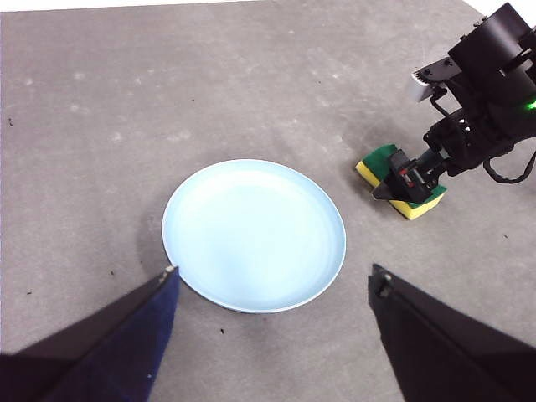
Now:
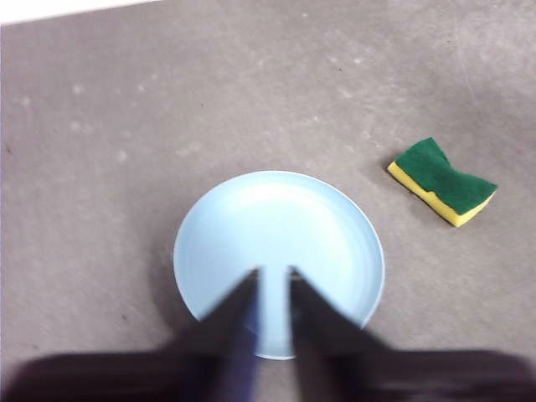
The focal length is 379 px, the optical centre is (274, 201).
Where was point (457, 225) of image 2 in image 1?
[411, 218]
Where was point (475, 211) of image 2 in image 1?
[426, 208]
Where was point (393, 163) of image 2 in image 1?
[360, 162]
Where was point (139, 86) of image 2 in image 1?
[136, 78]
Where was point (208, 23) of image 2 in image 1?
[203, 30]
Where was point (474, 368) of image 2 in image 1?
on the gripper
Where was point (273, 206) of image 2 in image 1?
[252, 190]
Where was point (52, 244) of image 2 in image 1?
[48, 207]
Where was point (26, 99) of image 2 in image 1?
[29, 80]
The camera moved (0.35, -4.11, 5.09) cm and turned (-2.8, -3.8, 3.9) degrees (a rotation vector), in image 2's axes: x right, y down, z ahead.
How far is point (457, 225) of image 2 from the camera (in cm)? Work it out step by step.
Same point in image 1: (411, 218)
Lens distortion: small
Corrected for the turn = (411, 218) rotated by (2.8, 3.8, -3.9) degrees = (440, 189)
Parallax in y = 189 - 225 = -36 px
Pixels from centre = 189 - 201 = -12 px
Depth = (focal length * move down - pixels from centre * move ahead) / parallax = (379 * (-4.11) - (-12) * 5.09) / (-36) = (-1557.69 - (-61.08)) / (-36) = -1496.61 / (-36) = 41.6 cm
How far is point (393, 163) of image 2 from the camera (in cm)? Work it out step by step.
Same point in image 1: (360, 162)
Lens distortion: small
Corrected for the turn = (360, 162) rotated by (2.8, 3.8, -3.9) degrees = (384, 136)
Parallax in y = 136 - 163 = -27 px
Pixels from centre = 136 - 201 = -65 px
Depth = (focal length * move down - pixels from centre * move ahead) / parallax = (379 * (-4.11) - (-65) * 5.09) / (-27) = (-1557.69 - (-330.85)) / (-27) = -1226.84 / (-27) = 45.4 cm
